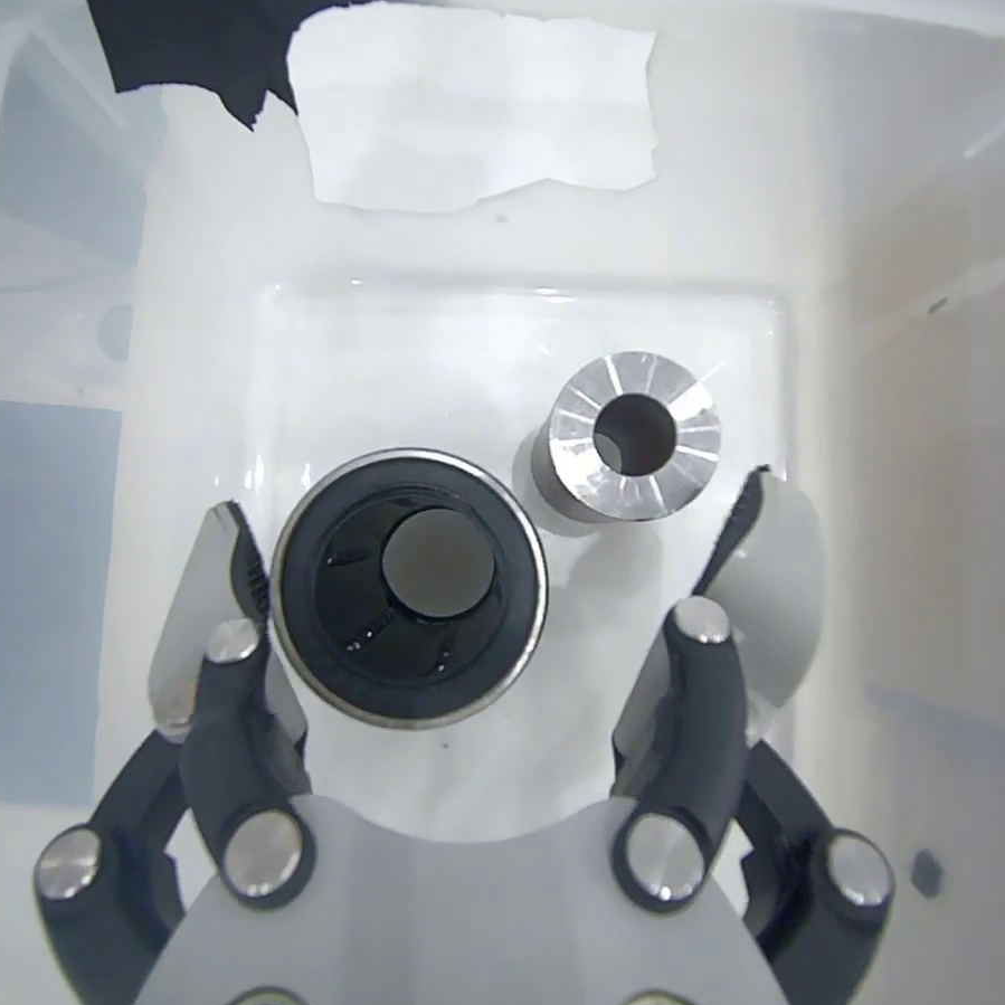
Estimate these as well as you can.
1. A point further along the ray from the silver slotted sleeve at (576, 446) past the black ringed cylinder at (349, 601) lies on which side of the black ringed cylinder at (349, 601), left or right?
Left.
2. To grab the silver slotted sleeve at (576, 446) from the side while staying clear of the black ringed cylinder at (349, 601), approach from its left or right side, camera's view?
Right.
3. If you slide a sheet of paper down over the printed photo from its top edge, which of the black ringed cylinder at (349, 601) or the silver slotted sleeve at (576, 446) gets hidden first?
The silver slotted sleeve.
